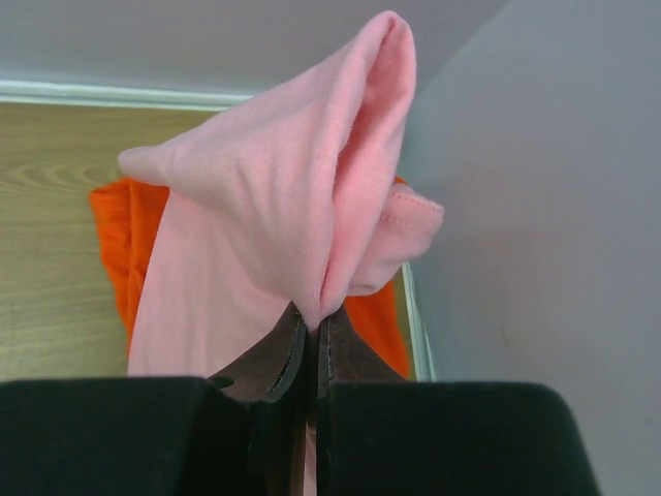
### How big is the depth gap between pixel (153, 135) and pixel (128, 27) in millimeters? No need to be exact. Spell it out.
Sixty-two millimetres

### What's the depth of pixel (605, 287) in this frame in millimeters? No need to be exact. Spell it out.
Two hundred sixty millimetres

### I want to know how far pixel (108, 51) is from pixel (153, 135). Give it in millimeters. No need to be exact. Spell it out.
Seventy-one millimetres

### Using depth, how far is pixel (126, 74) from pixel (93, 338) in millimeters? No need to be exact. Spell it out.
Two hundred twenty-four millimetres

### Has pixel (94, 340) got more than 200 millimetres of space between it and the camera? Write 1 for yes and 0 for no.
1

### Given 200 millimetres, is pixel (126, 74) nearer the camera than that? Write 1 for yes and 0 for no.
0

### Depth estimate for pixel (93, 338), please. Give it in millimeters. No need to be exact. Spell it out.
Three hundred eighteen millimetres

